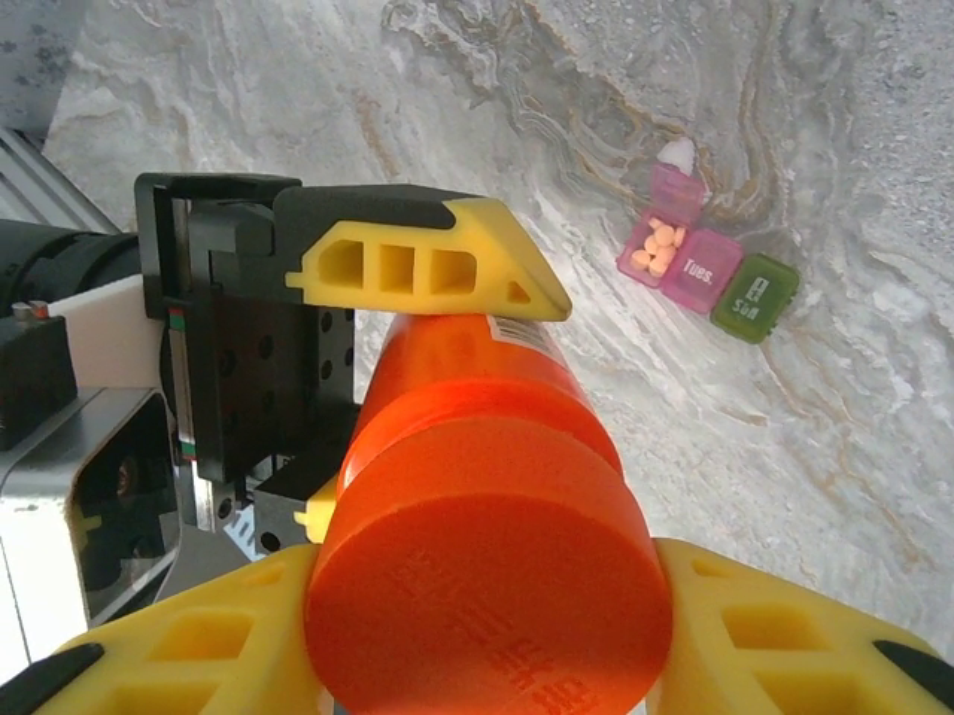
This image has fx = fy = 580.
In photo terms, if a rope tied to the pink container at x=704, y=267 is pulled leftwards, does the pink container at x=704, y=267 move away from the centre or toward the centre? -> toward the centre
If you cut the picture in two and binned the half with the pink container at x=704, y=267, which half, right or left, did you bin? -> right
